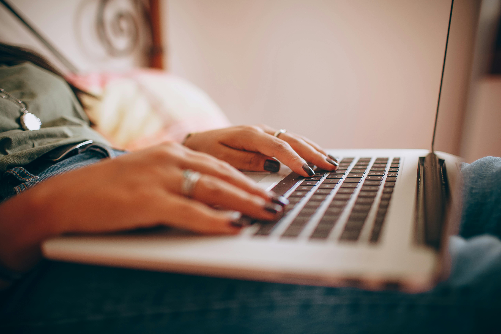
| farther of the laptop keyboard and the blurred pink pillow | the blurred pink pillow |
